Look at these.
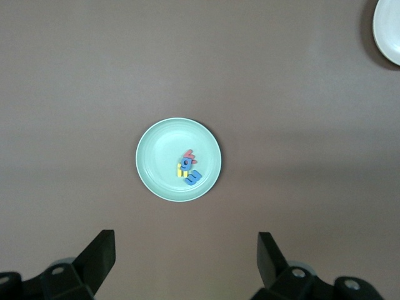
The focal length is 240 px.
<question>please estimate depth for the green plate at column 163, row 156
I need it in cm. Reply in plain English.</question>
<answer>The green plate at column 163, row 156 sits about 58.5 centimetres away.</answer>
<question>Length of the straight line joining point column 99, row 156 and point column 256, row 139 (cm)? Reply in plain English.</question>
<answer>38.6 centimetres</answer>
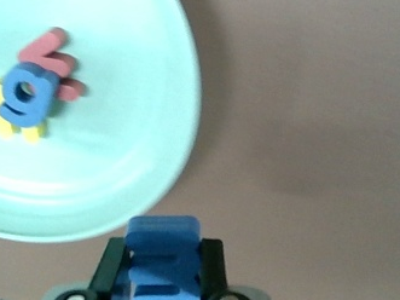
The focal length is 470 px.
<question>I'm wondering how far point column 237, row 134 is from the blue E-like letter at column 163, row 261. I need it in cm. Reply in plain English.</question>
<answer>That's roughly 10.3 centimetres.</answer>
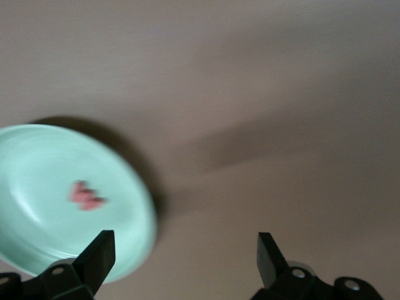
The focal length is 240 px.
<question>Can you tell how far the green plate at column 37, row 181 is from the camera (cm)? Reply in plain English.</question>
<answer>Approximately 26.6 centimetres.</answer>
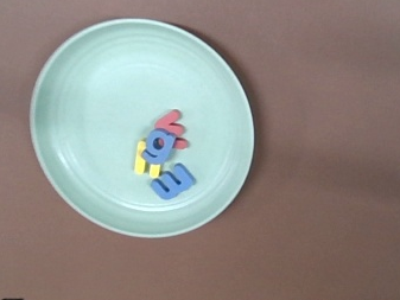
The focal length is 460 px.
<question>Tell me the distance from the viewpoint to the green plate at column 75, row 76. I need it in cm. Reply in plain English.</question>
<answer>Roughly 41.0 centimetres from the viewpoint.</answer>
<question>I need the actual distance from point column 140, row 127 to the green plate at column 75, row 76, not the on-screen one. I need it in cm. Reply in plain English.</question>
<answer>The distance is about 7.4 centimetres.</answer>
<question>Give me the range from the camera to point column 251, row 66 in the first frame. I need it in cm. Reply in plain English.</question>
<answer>The depth is 54.5 centimetres.</answer>
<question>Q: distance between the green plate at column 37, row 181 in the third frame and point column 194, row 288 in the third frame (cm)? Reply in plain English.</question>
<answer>It comes to 23.6 centimetres.</answer>
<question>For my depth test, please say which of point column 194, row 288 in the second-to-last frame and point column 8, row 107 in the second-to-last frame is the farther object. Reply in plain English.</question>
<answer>Point column 194, row 288 in the second-to-last frame is the more distant one.</answer>
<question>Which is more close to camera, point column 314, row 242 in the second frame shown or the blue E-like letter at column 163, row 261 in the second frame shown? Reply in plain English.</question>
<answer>The nearer one is the blue E-like letter at column 163, row 261 in the second frame shown.</answer>
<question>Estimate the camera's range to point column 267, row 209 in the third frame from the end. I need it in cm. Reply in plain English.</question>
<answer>Roughly 26.5 centimetres from the viewpoint.</answer>
